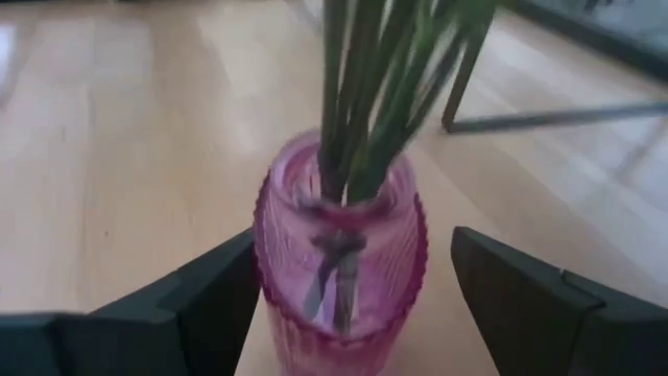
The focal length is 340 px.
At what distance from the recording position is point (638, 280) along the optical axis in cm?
15.5

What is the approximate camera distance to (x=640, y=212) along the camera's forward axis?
0.604 feet

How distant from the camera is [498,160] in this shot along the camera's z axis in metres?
0.209

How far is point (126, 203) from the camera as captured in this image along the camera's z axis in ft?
0.561

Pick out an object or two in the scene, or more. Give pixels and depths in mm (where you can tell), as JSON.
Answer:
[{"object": "black shelf leg", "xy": [467, 72], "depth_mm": 200}, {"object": "ribbed wall", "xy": [273, 282]}]

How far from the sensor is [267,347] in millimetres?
127

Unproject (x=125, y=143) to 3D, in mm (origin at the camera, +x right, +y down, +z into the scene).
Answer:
(-125, -26, 202)

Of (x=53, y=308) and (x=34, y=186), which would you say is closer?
(x=53, y=308)

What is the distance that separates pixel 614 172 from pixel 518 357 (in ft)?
0.615

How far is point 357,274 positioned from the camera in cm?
8.2

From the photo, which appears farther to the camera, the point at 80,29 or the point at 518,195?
the point at 80,29

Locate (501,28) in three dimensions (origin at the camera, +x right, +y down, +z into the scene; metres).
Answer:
(0.174, -0.163, 0.346)

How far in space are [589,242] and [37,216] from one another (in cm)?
27.3

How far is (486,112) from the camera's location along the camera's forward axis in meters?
0.243

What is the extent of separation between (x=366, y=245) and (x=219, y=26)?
31.2 centimetres

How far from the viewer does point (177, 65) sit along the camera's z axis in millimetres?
267

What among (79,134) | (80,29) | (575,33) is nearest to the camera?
(79,134)

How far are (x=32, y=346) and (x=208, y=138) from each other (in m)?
0.185
